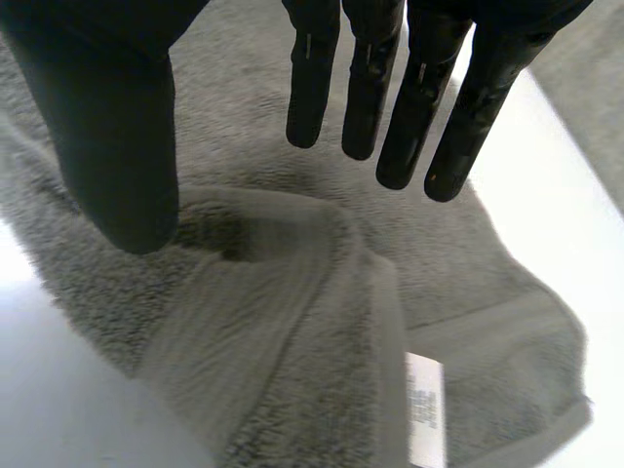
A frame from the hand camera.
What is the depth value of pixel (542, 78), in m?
0.561 m.
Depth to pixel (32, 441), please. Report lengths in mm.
192 mm.
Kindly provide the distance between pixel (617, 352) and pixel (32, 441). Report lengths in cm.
50.1 cm.
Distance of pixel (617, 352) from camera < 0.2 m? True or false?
False.
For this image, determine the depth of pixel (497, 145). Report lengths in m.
0.454 m.
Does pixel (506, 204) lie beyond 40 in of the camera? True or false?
False.
